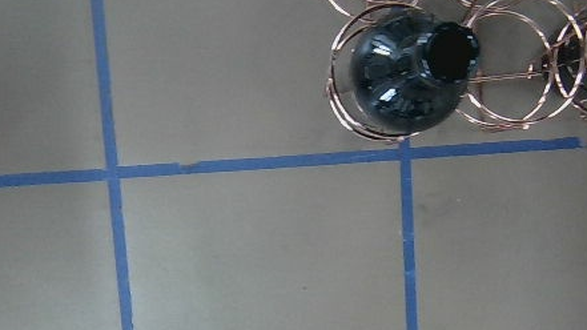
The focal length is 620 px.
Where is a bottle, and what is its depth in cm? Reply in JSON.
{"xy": [413, 61], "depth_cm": 28.8}
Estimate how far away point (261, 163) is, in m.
0.52
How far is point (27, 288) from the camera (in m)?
0.52
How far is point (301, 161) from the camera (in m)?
0.52
